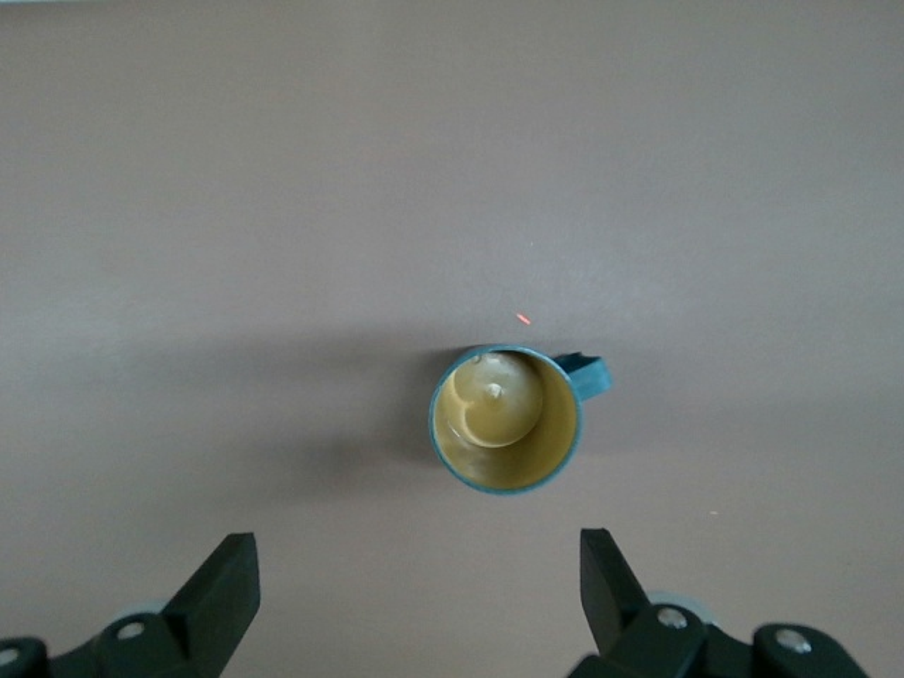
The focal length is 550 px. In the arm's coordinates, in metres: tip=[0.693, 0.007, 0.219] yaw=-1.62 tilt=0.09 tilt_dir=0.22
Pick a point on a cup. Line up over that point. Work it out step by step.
Cup: at (506, 413)
Where the gripper would land: (444, 422)
Offset right in the picture ≈ 0.043 m
Offset up in the picture ≈ 0.004 m
Picture right, in the arm's axes = (cos(yaw), sin(yaw)) = (cos(-1.62), sin(-1.62)) = (-0.049, -0.999)
Picture up, in the arm's axes = (-sin(yaw), cos(yaw)) = (0.999, -0.049)
Move = offset right × picture right + offset up × picture up = 0.043 × (-0.049, -0.999) + 0.004 × (0.999, -0.049) = (0.002, -0.043) m
Target = tip + move = (0.693, 0.007) + (0.002, -0.043) = (0.695, -0.036) m
Length of the move = √(0.002² + (-0.043)²) = 0.043 m
Lined up before moving (within 0.02 m)? 0.043 ≥ 0.02, so no
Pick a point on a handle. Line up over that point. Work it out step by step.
Handle: at (588, 373)
Where the gripper would land: (444, 422)
Offset right in the picture ≈ 0.083 m
Offset up in the picture ≈ 0.037 m
Picture right, in the arm's axes = (cos(yaw), sin(yaw)) = (cos(-1.62), sin(-1.62)) = (-0.049, -0.999)
Picture up, in the arm's axes = (-sin(yaw), cos(yaw)) = (0.999, -0.049)
Move = offset right × picture right + offset up × picture up = 0.083 × (-0.049, -0.999) + 0.037 × (0.999, -0.049) = (0.033, -0.085) m
Target = tip + move = (0.693, 0.007) + (0.033, -0.085) = (0.726, -0.078) m
Length of the move = √(0.033² + (-0.085)²) = 0.091 m
Lined up before moving (within 0.02 m)? 0.091 ≥ 0.02, so no
